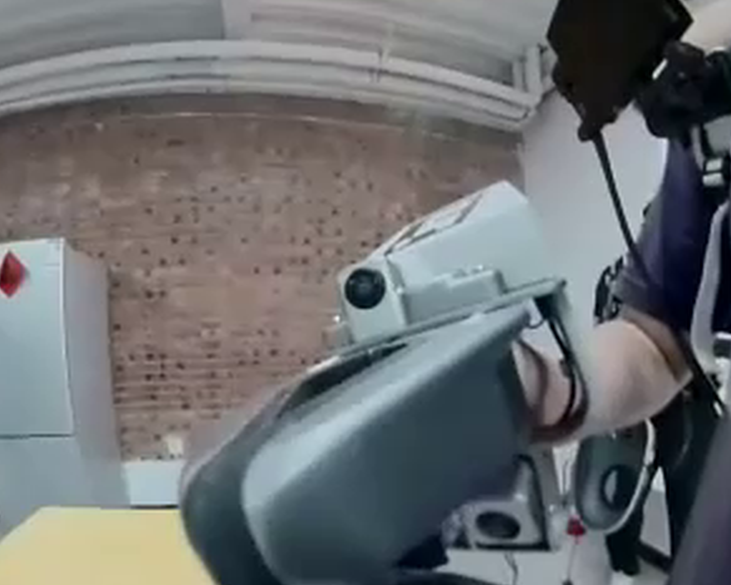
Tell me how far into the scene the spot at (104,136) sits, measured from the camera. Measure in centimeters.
205.5 centimeters.
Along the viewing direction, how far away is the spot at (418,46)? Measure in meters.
2.305 meters.
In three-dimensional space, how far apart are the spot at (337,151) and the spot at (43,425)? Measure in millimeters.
2123 millimeters.
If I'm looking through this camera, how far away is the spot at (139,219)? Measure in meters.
2.064 meters.
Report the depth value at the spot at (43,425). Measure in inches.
52.5 inches.
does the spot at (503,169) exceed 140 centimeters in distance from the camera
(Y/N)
Y.
